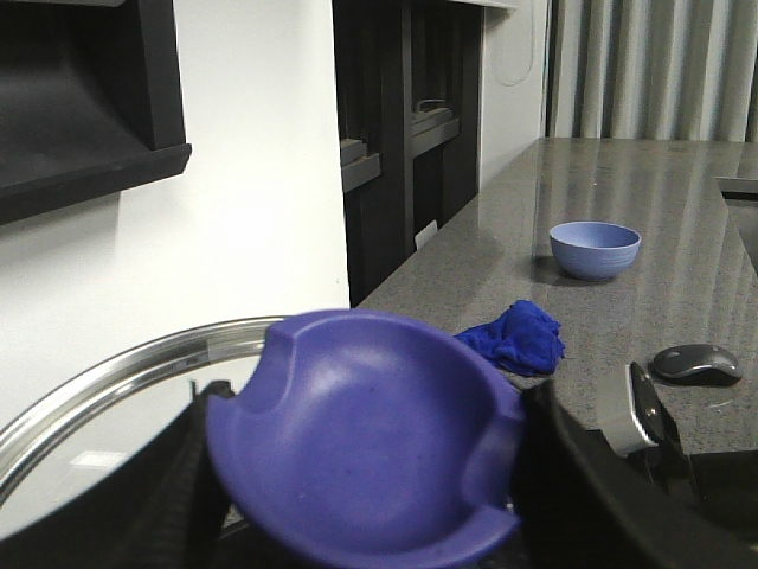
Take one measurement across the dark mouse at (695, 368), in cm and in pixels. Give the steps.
Actual span ≈ 5.1 cm
Opposite edges: (695, 344), (695, 385)
Span in pixels = 385 - 344 = 41 px
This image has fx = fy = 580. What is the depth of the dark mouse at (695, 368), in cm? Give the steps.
Depth = focal length · actual span / span in pixels = 580 · 5.1 / 41 = 72.1 cm
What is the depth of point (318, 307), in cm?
82.4
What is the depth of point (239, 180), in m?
0.624
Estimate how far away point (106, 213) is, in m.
0.471
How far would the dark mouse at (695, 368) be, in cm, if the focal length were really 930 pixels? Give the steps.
Depth = focal length · actual span / span in pixels = 930 · 5.1 / 41 = 115.7 cm
